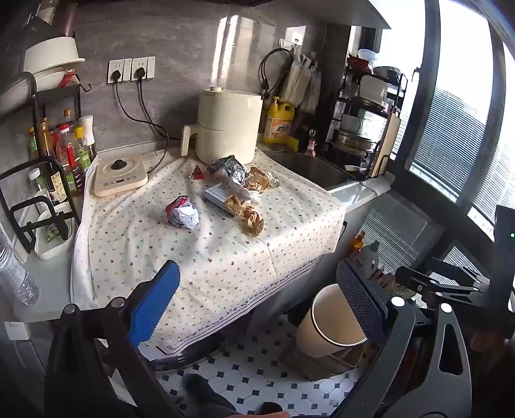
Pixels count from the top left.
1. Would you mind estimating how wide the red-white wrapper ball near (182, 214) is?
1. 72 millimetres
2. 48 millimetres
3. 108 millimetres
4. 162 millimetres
1
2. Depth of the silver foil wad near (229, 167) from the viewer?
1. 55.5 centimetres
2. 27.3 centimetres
1
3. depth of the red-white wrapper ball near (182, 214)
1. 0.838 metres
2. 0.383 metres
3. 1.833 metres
2
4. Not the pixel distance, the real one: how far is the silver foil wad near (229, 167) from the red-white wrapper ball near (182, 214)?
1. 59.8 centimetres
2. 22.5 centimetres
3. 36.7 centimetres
2
